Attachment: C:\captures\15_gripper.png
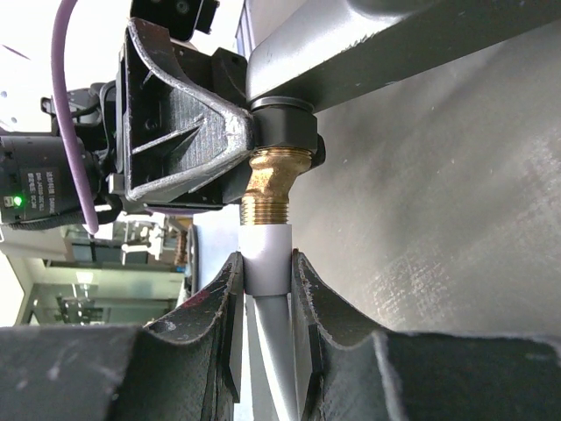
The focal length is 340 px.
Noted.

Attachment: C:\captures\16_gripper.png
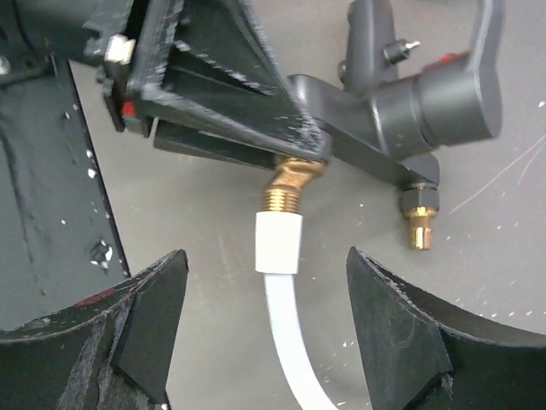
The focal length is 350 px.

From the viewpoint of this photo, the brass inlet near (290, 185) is 0.169 m away.
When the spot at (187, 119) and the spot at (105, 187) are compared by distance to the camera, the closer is the spot at (187, 119).
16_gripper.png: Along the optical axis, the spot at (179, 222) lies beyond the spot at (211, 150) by 0.092 m.
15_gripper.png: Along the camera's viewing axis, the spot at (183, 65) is 0.209 m out.
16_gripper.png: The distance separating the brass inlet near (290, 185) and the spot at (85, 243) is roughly 0.184 m.
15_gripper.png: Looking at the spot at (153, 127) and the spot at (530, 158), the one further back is the spot at (153, 127).
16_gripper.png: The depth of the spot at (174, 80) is 0.143 m.
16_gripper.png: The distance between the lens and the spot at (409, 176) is 0.260 m.
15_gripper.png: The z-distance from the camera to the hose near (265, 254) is 0.131 m.
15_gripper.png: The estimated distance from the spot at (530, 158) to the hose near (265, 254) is 0.092 m.
